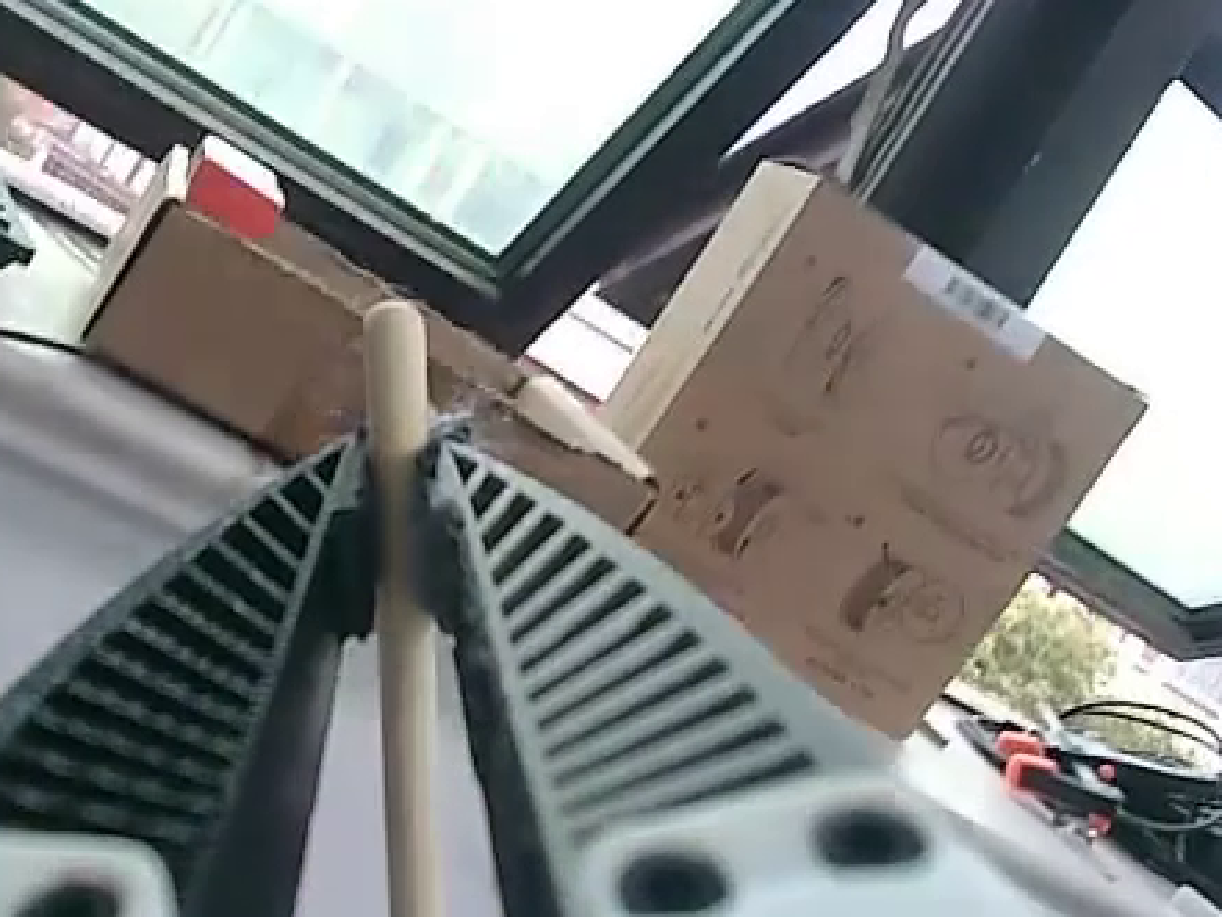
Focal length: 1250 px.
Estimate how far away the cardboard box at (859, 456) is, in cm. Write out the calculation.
Actual size ≈ 18.7 cm
Edge pixels: (663, 315), (1023, 574)
Apparent size = √((1023 - 663)² + (574 - 315)²) = 443 px
Depth = focal length · actual size / apparent size = 1250 · 18.7 / 443 = 52.8 cm
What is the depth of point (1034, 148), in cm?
61.6
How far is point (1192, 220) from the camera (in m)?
0.954
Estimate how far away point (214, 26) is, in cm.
77.0
